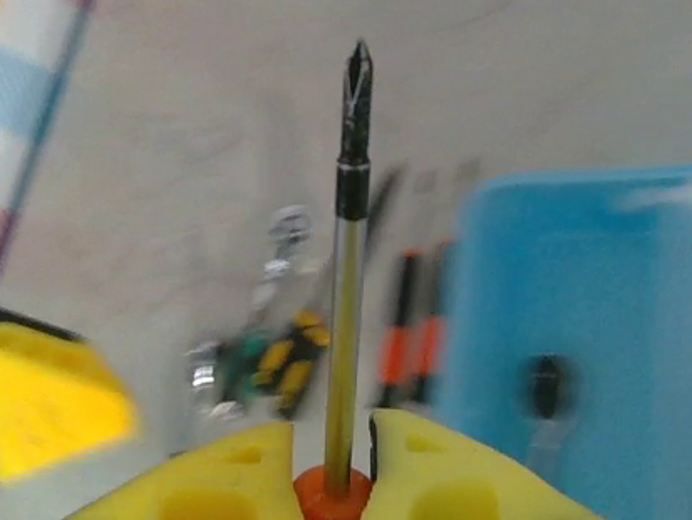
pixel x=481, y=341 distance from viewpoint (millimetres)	305
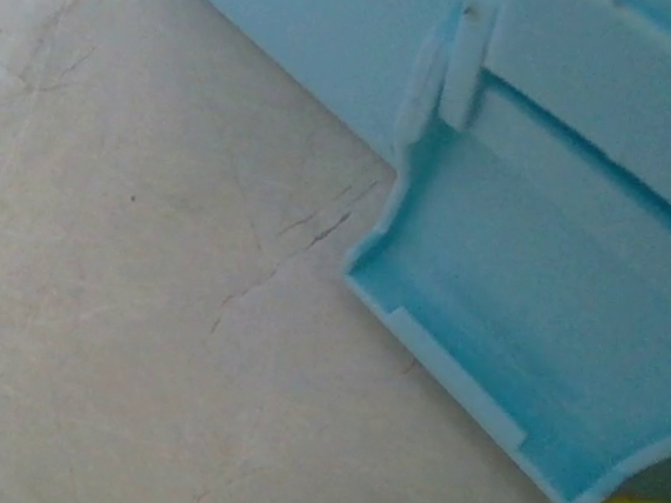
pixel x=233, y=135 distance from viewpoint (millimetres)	126
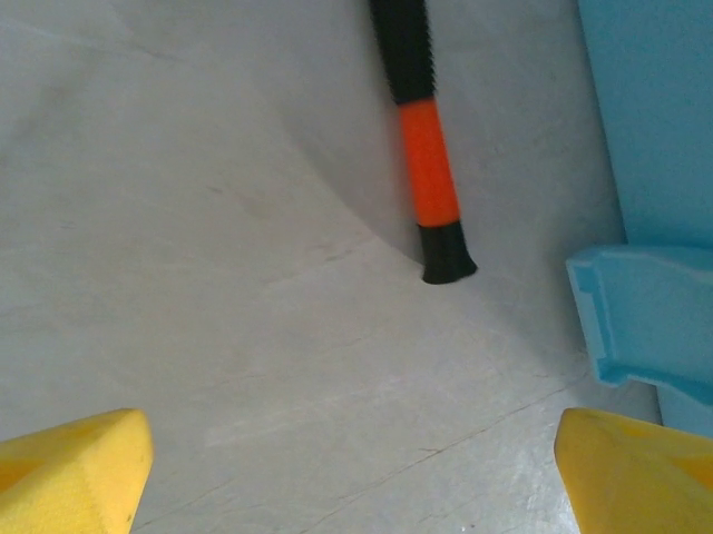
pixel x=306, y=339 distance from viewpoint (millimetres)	130
